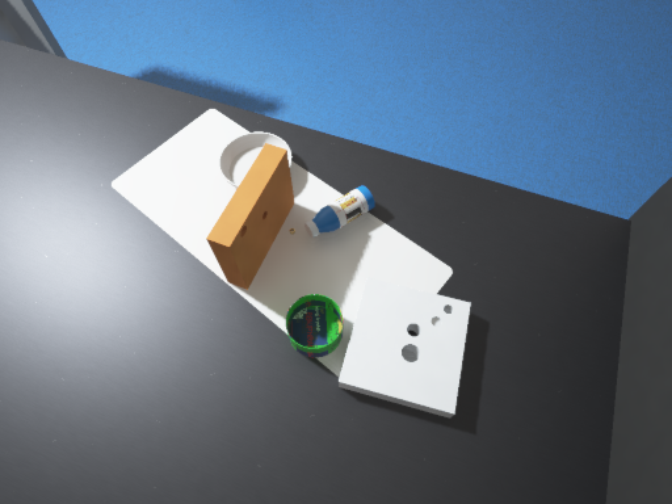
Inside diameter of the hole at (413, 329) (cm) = 2.2
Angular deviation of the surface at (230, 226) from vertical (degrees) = 90
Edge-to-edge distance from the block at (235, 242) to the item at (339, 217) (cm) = 4.5
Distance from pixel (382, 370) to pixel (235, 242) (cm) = 29.3
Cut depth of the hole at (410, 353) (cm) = 3.2
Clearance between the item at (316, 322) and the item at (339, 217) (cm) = 12.3
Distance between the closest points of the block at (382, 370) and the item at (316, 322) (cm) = 1.5
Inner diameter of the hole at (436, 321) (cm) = 1.7
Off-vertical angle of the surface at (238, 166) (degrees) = 89
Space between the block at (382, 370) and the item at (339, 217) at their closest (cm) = 11.5
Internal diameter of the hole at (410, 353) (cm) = 2.9
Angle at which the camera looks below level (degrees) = 61
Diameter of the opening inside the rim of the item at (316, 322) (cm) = 8.8
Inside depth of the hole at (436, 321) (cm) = 0.7
